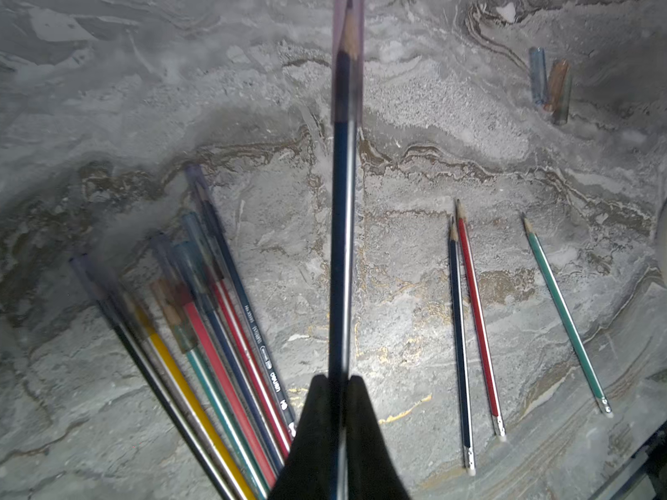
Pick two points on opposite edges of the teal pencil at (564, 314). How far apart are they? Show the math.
Real size ~ 18.4 cm
Edges: (522, 217), (609, 417)
Size in pixels = sqrt((609 - 522)**2 + (417 - 217)**2) = 218 px
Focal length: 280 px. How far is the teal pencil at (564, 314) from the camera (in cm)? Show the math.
Distance from the camera = focal length * real size / size in pixels = 280 * 18.4 / 218 = 23.6 cm
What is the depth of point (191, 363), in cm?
18.1
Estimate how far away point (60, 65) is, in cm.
18.0
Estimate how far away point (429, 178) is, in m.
0.23
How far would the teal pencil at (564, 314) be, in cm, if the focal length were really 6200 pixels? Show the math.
Distance from the camera = focal length * real size / size in pixels = 6200 * 18.4 / 218 = 523.3 cm
